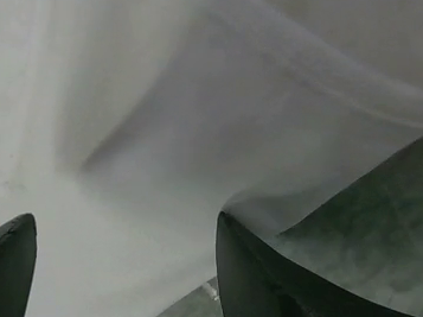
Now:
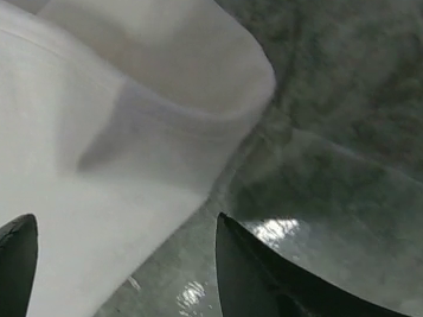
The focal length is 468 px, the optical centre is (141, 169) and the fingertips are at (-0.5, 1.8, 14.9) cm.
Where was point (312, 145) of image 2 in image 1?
out of view
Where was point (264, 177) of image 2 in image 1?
[419, 191]
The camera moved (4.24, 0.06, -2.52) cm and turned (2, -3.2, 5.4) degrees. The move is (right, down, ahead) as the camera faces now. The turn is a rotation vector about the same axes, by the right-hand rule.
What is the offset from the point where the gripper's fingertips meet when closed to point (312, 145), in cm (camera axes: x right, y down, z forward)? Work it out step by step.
In image 1: out of view, so can't triangulate
Depth ~ 13.1 cm
Right of the camera = (x - centre x) * depth / focal length = (312 - 141) * 13.1 / 468 = 4.8 cm
Down from the camera = (y - centre y) * depth / focal length = (145 - 169) * 13.1 / 468 = -0.7 cm
Offset = (right, down, depth) - fingertips = (4.8, -0.7, 13.1) - (-0.5, 1.8, 14.9) = (5.3, -2.5, -1.8) cm
Is that point where the fingertips would close? no
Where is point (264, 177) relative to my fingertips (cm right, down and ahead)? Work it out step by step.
In image 1: (419, 191)
Lens distortion: small
Without the rotation = (419, 191) rotated by (-2, 3.2, -5.4) degrees = (458, 180)
Disparity in x = 458 - 264 = 194 px
Pixels from centre = 458 - 141 = 317 px
Depth = (focal length * move right - pixels from centre * move ahead) / disparity = (468 * 4.24 - 317 * (-2.52)) / 194 = (1984.32 - (-798.84)) / 194 = 2783.16 / 194 = 14.3 cm
Right of the camera = (x - centre x) * depth / focal length = (264 - 141) * 14.3 / 468 = 3.8 cm
Down from the camera = (y - centre y) * depth / focal length = (177 - 169) * 14.3 / 468 = 0.2 cm
Offset = (right, down, depth) - fingertips = (3.8, 0.2, 14.3) - (-0.5, 1.8, 14.9) = (4.3, -1.6, -0.6) cm
Is that point where the fingertips would close? maybe
